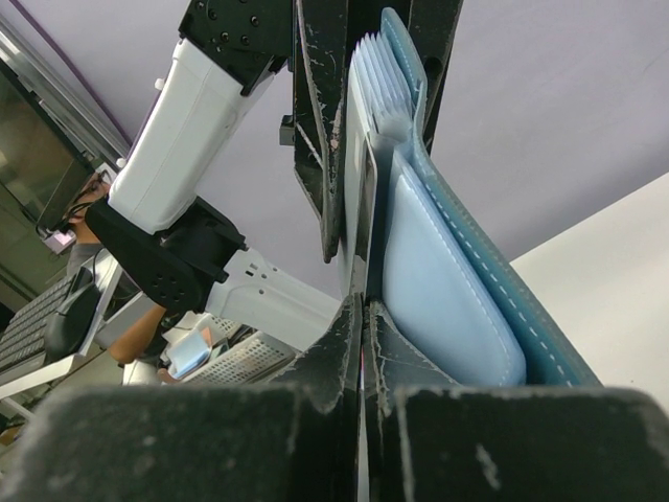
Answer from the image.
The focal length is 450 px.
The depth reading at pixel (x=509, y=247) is 74.2 centimeters.
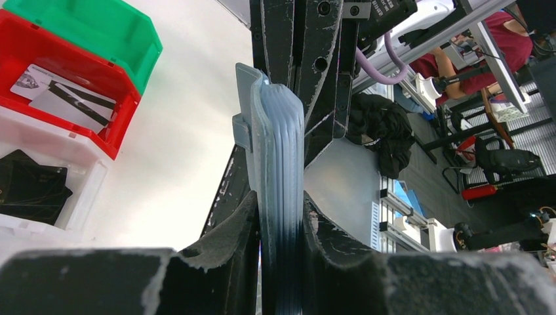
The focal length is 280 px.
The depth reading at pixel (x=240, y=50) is 70.8 centimeters.
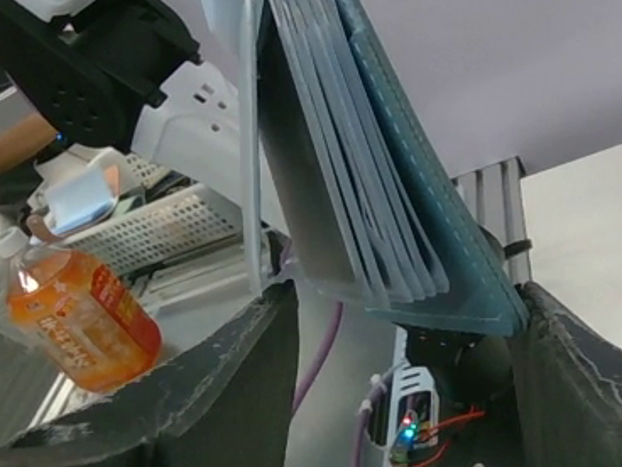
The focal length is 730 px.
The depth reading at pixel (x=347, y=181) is 11.7 centimeters.
